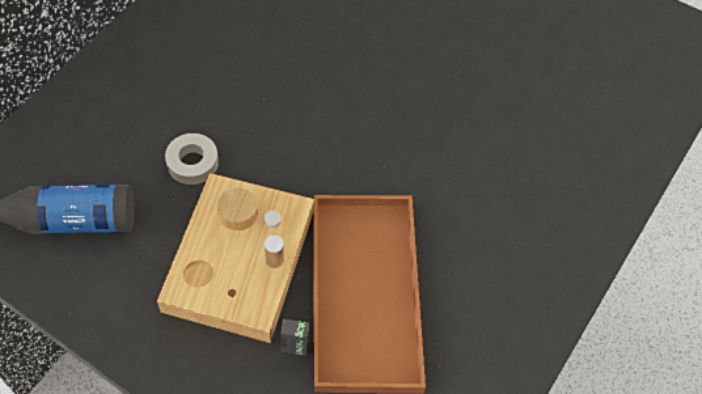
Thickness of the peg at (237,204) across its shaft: 4.7 cm
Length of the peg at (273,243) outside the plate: 3.9 cm
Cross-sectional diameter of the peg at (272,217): 2.0 cm
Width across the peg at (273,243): 2.1 cm
